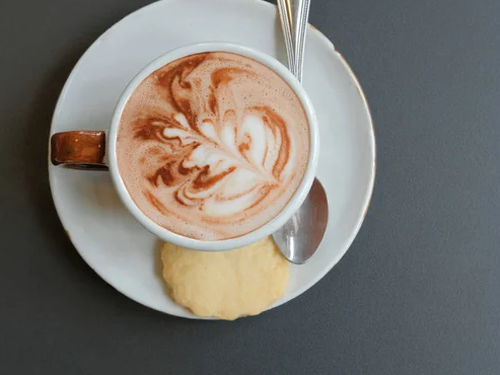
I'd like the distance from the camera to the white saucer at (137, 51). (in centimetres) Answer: ~43.7 centimetres
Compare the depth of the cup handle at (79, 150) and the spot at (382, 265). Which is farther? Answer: The spot at (382, 265)
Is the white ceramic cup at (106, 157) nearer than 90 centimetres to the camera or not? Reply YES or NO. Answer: YES
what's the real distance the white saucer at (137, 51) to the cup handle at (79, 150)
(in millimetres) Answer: ~66 millimetres
